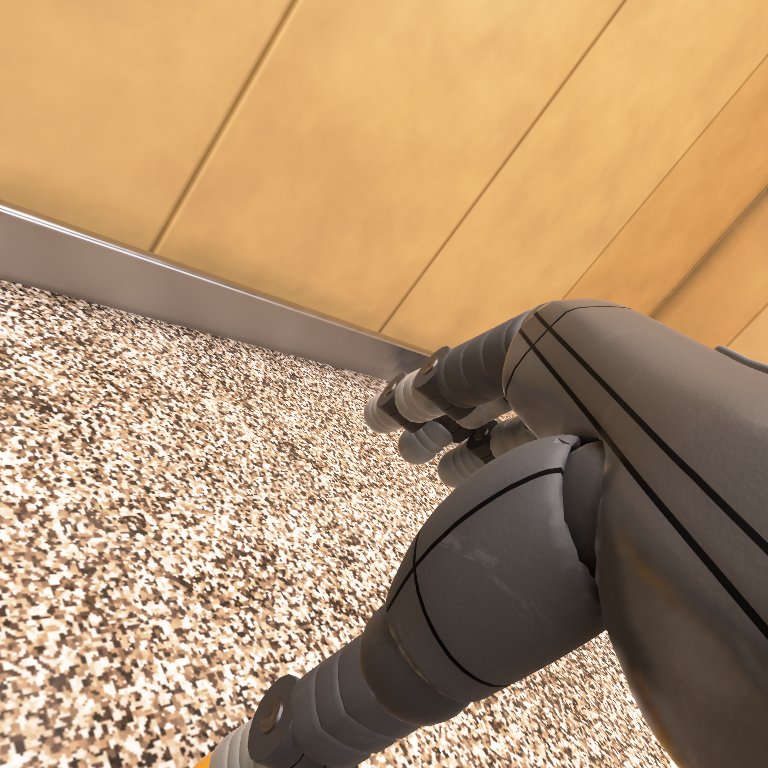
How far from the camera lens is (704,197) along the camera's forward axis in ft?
4.777

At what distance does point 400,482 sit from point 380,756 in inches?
12.31

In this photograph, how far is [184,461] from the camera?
45.3cm

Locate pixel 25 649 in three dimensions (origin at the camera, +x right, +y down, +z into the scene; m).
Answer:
(-0.157, 0.116, 0.277)

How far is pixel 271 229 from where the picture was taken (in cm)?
85.1

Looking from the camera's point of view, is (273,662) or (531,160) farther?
(531,160)

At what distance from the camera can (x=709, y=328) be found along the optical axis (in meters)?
1.637

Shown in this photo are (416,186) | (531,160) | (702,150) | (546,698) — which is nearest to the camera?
(546,698)

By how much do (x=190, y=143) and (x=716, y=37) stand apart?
0.947 m

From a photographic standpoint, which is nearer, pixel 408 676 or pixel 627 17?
pixel 408 676

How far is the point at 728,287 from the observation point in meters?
1.625

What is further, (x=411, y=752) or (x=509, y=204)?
(x=509, y=204)

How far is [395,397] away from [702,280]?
173.9cm

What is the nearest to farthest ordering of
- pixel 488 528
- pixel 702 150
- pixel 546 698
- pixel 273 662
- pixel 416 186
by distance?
pixel 488 528 → pixel 273 662 → pixel 546 698 → pixel 416 186 → pixel 702 150

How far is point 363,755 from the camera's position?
0.330 ft

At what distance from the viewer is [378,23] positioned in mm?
743

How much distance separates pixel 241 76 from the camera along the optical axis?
2.282 ft

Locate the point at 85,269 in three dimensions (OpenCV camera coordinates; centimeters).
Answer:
(-24.9, -9.5, 52.8)

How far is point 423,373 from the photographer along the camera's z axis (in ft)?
0.500

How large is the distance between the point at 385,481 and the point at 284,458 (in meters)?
0.124

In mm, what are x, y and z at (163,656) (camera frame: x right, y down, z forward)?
(-110, 136, 316)

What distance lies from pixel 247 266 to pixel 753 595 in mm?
865

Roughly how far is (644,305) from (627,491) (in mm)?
1739
